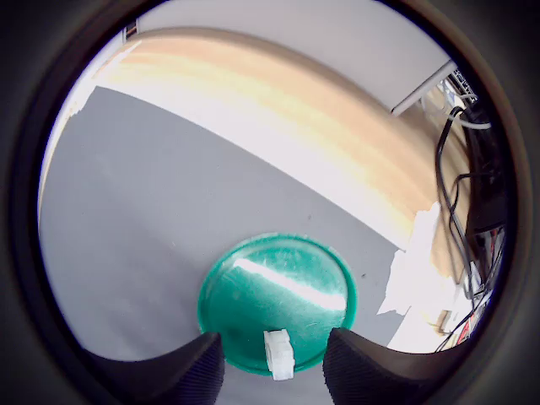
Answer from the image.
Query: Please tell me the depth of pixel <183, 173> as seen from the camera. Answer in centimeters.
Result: 11.8 cm
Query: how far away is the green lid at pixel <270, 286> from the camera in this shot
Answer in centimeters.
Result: 11.4 cm
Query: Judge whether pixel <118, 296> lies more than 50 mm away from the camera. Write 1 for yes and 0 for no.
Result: 1
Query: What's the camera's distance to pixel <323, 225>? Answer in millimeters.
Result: 126 mm
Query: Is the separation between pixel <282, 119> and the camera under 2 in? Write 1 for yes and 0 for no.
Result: 0
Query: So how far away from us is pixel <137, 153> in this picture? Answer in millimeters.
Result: 115 mm
